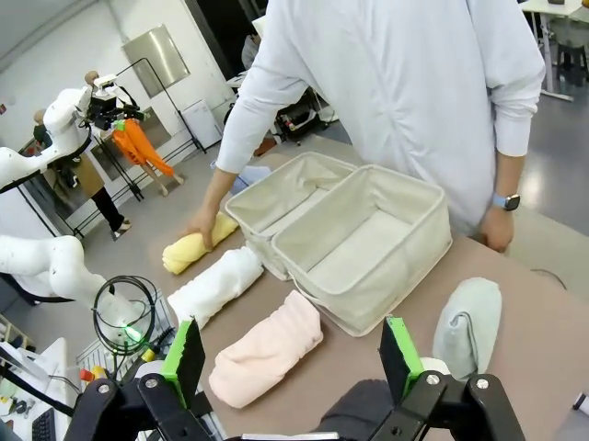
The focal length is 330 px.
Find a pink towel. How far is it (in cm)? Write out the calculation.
Position in the image: (256, 362)
Endpoints: (248, 331), (285, 374)
Size in pixels = √((285 - 248)² + (374 - 331)²) = 57 px
Actual size ≈ 9.8 cm
Distance from the camera = focal length × actual size / size in pixels = 330 × 9.8 / 57 = 56.7 cm
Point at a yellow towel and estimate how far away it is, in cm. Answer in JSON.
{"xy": [187, 250], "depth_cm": 88.9}
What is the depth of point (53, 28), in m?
2.870
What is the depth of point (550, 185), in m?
1.673
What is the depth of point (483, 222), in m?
0.667
